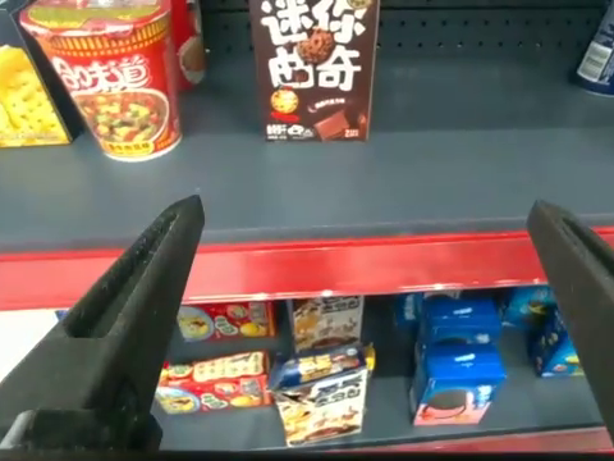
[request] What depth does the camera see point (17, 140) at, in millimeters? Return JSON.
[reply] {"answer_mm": 349}
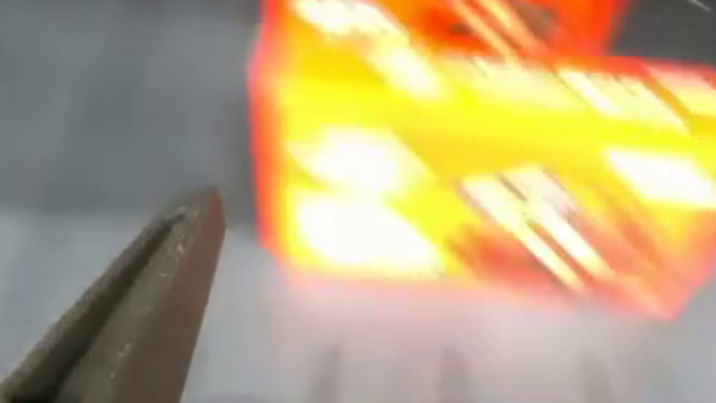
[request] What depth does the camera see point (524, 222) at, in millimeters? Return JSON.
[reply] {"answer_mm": 284}
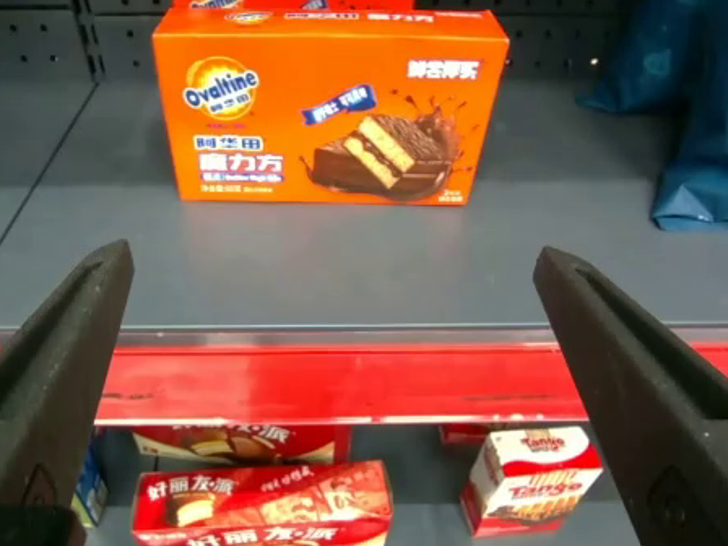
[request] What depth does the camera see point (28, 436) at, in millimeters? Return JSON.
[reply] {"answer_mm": 69}
